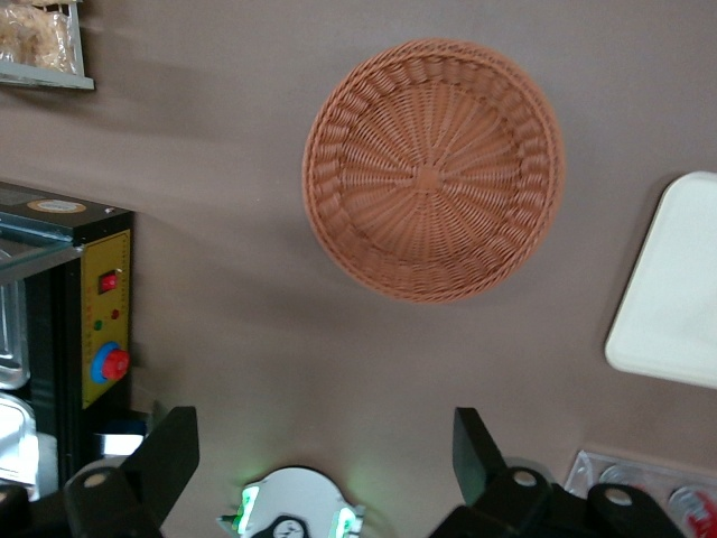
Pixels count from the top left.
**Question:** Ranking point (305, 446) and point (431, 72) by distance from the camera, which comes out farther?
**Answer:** point (305, 446)

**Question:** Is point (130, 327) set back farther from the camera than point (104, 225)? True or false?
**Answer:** true

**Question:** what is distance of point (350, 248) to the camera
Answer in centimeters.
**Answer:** 54.6

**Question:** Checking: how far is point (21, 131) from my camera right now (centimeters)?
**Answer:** 57.8

